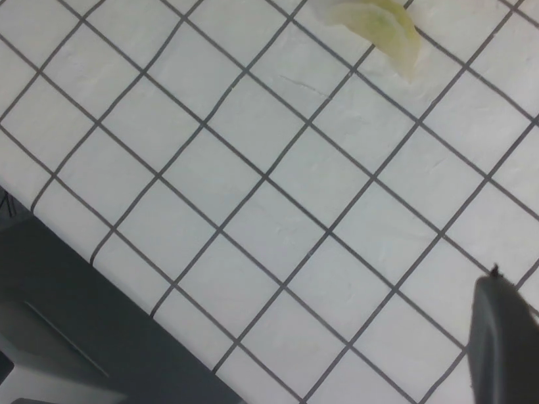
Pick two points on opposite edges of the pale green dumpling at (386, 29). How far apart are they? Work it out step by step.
True span ≈ 5.0 cm
Opposite edges: (348, 2), (420, 54)
Span in pixels = √((420 − 348)² + (54 − 2)²) = 89 px
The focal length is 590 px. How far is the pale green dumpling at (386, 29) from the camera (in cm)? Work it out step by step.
Depth = focal length × true span / span in pixels = 590 × 5.0 / 89 = 33.1 cm
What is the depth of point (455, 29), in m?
0.34
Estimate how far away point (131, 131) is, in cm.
35.9
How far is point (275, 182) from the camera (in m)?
0.34
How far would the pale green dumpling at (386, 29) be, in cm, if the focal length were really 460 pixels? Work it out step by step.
Depth = focal length × true span / span in pixels = 460 × 5.0 / 89 = 25.8 cm
